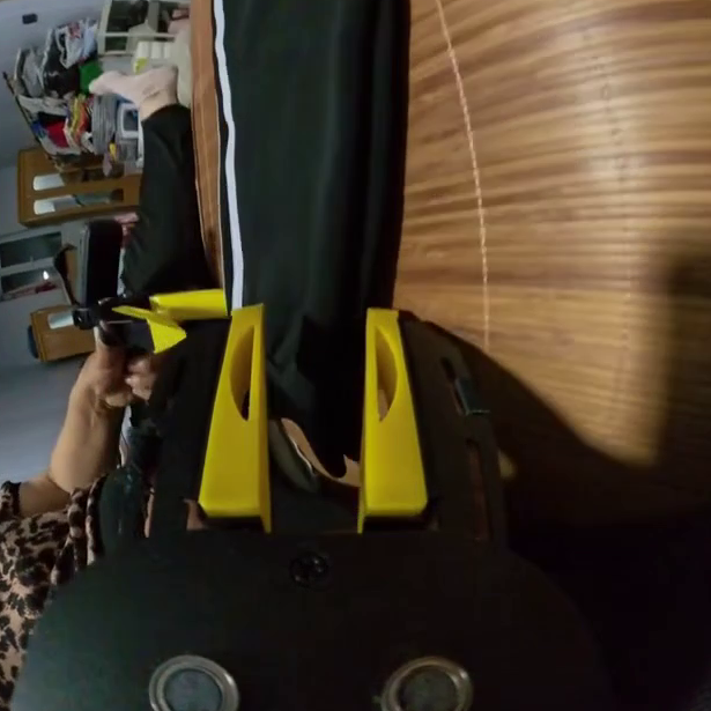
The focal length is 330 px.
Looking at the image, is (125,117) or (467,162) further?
(125,117)

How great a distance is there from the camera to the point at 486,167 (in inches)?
3.27

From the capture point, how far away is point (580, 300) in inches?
2.97

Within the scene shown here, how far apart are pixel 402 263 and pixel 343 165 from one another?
0.141ft

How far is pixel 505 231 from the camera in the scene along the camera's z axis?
0.282 feet

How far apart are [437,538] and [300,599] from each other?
0.026 meters

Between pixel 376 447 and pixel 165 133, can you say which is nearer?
pixel 376 447

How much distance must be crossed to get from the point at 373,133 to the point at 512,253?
0.066 m

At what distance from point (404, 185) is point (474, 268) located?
0.135 ft

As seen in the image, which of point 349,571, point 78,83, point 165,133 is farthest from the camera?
point 78,83

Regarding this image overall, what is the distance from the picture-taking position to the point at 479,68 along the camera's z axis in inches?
2.79

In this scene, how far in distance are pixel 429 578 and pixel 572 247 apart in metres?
0.083

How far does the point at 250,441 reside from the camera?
0.072m

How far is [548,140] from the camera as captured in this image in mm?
67

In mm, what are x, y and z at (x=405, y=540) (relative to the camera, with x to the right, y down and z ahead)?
(9, 33, 53)

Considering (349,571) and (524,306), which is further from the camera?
(524,306)

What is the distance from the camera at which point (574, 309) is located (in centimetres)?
7.8

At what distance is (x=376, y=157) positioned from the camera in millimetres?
106

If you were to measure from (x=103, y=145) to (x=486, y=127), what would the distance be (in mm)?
2794

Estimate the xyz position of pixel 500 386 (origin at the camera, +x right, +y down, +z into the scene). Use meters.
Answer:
(0.048, 0.011, 0.103)

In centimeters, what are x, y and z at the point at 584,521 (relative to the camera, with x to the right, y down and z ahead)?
(7.7, 5.6, 8.6)

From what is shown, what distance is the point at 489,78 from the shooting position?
0.070 meters

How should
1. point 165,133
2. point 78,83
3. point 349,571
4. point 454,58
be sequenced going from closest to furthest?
1. point 349,571
2. point 454,58
3. point 165,133
4. point 78,83
